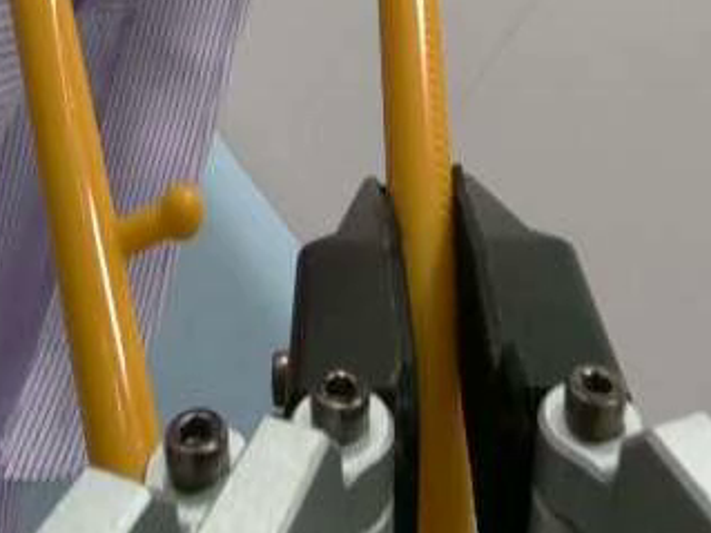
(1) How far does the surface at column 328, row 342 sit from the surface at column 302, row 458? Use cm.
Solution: The distance of the surface at column 302, row 458 from the surface at column 328, row 342 is about 2.4 centimetres.
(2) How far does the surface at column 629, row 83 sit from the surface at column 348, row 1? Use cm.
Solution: The distance of the surface at column 348, row 1 from the surface at column 629, row 83 is about 28.3 centimetres.
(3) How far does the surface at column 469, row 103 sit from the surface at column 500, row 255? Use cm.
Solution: The distance of the surface at column 500, row 255 from the surface at column 469, row 103 is about 61.6 centimetres.
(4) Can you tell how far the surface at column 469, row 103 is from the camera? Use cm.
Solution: The distance from the camera to the surface at column 469, row 103 is 70.9 centimetres.
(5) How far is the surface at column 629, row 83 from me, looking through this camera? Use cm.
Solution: As far as I can tell, the surface at column 629, row 83 is 66.5 centimetres from the camera.
